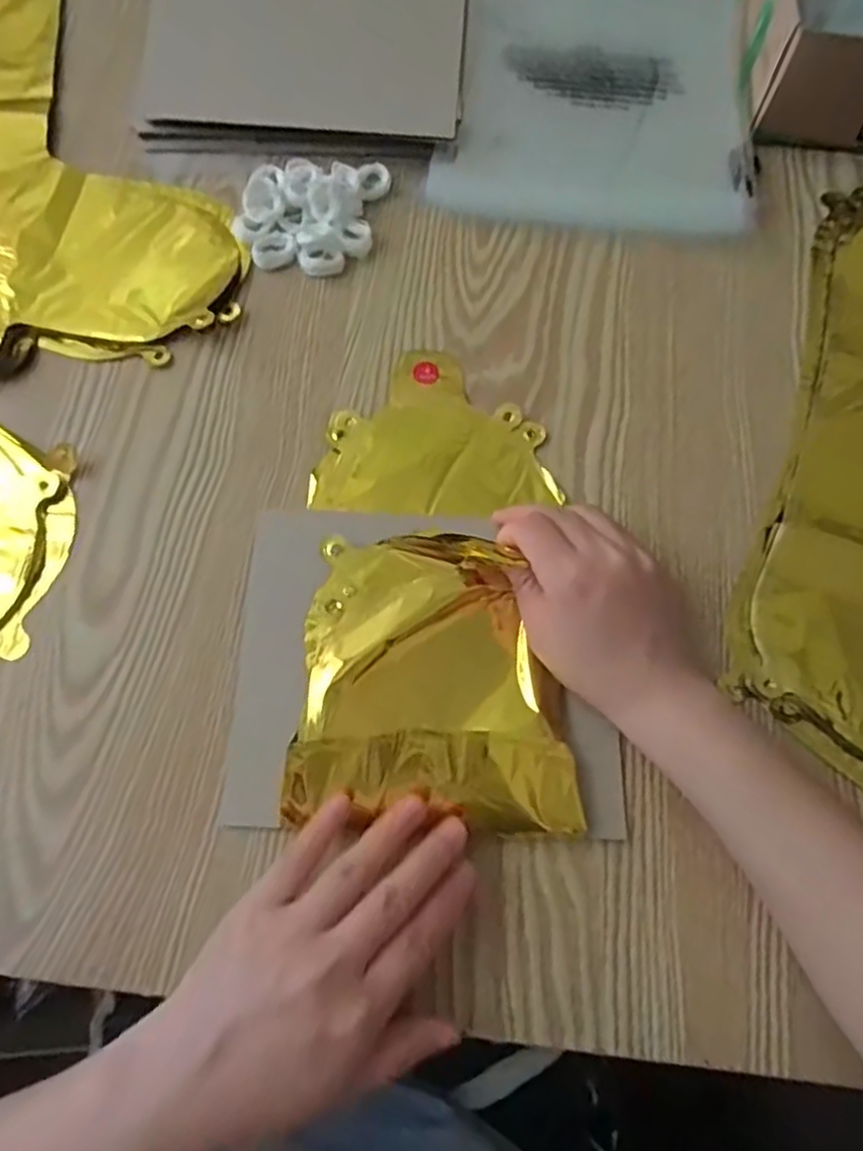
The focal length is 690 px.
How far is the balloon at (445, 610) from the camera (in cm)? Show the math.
Edges: (448, 355), (433, 805)
Real size ≈ 21.8 cm
Size in pixels = sqrt((448 - 433)^2 + (805 - 355)^2) = 450 px
Depth = focal length * real size / size in pixels = 690 * 21.8 / 450 = 33.4 cm
